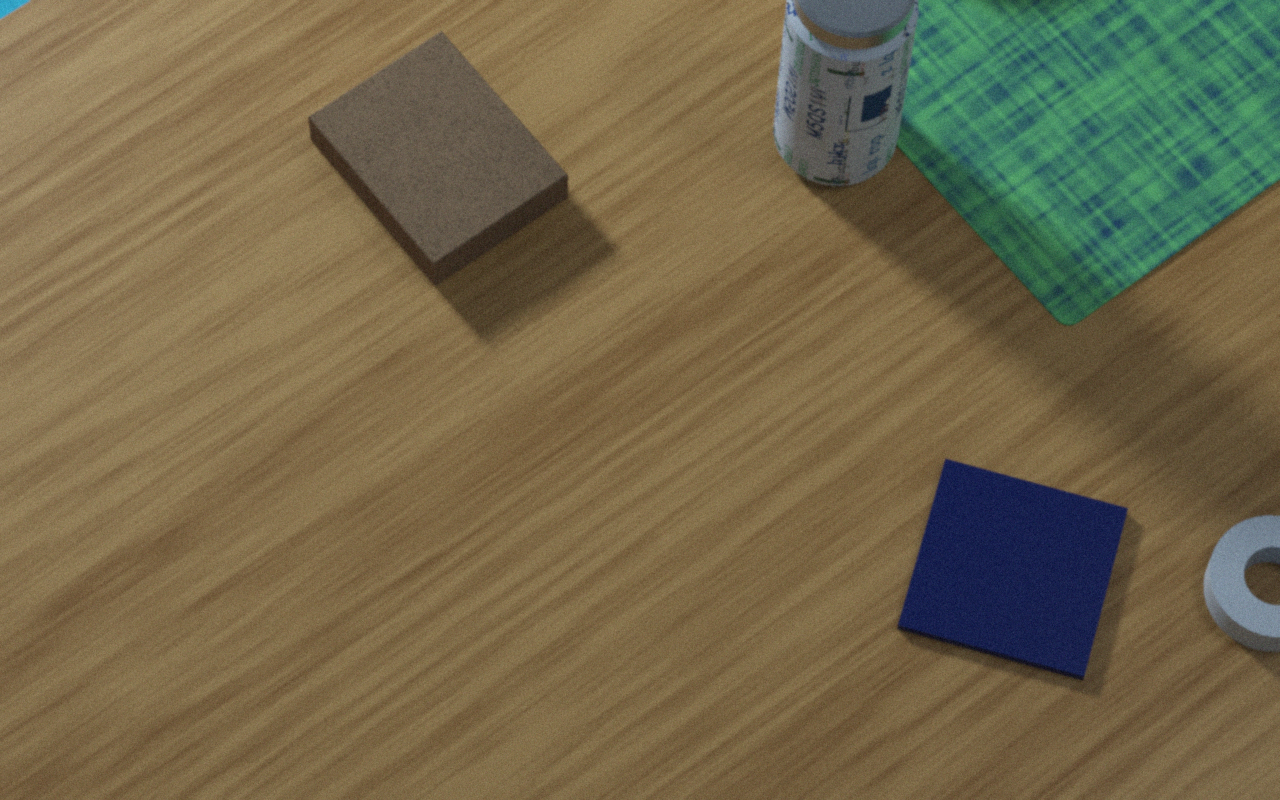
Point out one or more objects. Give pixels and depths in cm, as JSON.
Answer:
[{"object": "tile", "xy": [1013, 569], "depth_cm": 194.5}]

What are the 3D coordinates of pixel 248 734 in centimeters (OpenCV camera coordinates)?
(-19.3, 16.4, 190.3)

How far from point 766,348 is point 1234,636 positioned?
28.2 cm

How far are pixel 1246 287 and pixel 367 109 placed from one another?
0.470 m

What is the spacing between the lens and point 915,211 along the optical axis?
6.694 ft

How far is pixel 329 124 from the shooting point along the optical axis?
2026 mm

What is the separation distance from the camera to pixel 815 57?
1.932m

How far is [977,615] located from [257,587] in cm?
36.0

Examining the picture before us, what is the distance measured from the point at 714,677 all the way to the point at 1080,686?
7.17 inches

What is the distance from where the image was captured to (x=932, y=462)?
1.976 m

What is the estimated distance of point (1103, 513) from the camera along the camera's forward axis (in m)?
1.960

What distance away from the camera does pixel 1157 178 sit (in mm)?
2051

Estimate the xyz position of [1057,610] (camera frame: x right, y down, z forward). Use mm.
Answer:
(209, 105, 1936)

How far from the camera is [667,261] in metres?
2.024

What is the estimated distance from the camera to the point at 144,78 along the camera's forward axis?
206.6 cm
